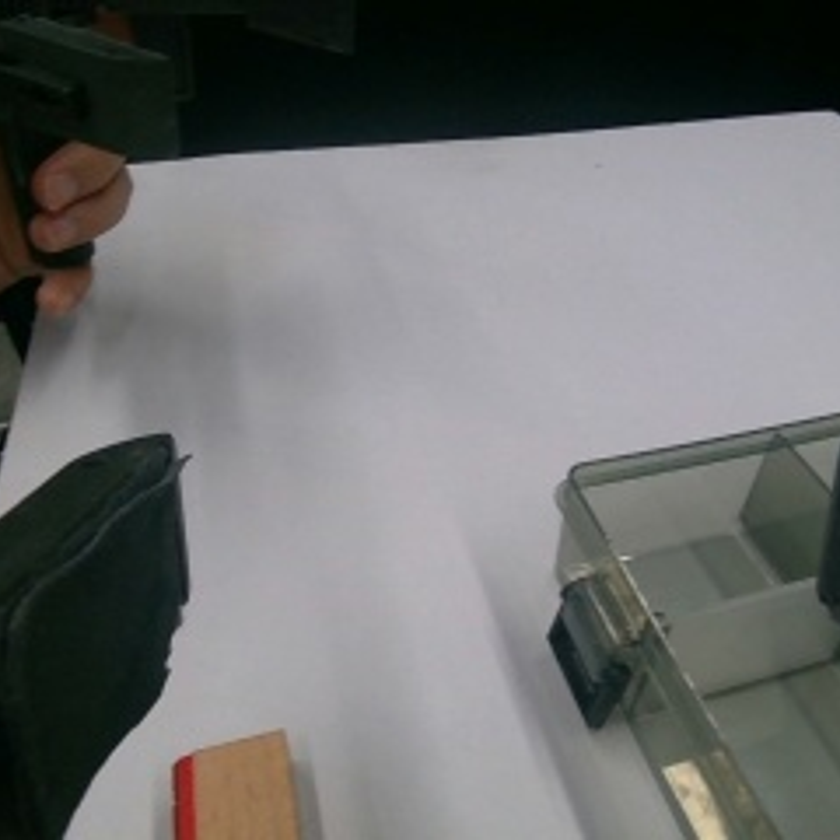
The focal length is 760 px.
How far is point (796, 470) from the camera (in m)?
0.20
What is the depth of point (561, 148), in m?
0.47
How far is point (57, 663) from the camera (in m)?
0.07
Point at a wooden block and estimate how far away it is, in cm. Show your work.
Position in the image: (232, 778)
Endpoints: (176, 785), (292, 785)
Size in pixels = 292 - 176 = 116 px
True size ≈ 2.5 cm
Depth = focal length · true size / size in pixels = 760 · 2.5 / 116 = 16.4 cm
